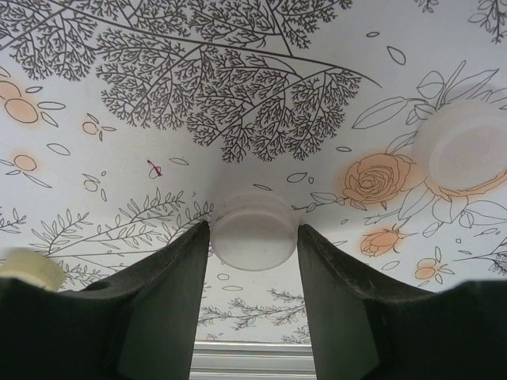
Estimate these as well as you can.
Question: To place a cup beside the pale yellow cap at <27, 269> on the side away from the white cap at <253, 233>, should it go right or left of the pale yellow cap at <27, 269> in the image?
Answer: left

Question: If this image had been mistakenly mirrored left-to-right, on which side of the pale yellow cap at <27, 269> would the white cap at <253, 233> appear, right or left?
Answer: left

